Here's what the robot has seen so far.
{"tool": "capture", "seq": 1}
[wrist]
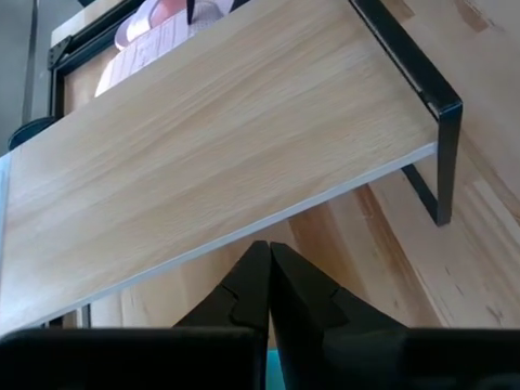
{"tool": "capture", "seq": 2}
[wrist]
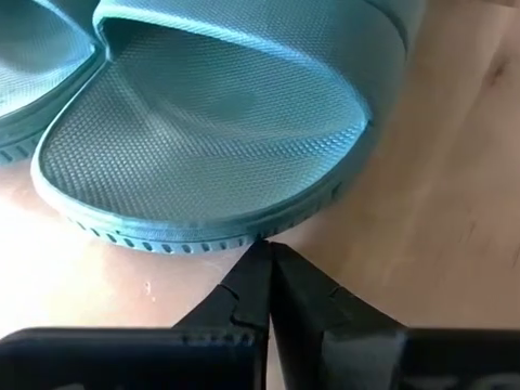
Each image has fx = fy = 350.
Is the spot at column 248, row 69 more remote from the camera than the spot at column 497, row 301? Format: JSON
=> {"estimate": true}
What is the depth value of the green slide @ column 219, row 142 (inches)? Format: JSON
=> {"estimate_in": 4.5}
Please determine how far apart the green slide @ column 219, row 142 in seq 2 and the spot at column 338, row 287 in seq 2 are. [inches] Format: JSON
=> {"estimate_in": 2.4}
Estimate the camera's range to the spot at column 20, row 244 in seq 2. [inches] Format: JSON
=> {"estimate_in": 4.8}
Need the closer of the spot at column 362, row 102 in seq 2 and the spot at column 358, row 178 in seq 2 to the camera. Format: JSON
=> {"estimate": "spot at column 362, row 102 in seq 2"}
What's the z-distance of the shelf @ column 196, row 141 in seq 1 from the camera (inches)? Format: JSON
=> {"estimate_in": 10.3}
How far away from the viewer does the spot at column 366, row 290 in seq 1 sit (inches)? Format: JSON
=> {"estimate_in": 12.5}
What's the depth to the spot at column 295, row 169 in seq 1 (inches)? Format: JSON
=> {"estimate_in": 8.5}
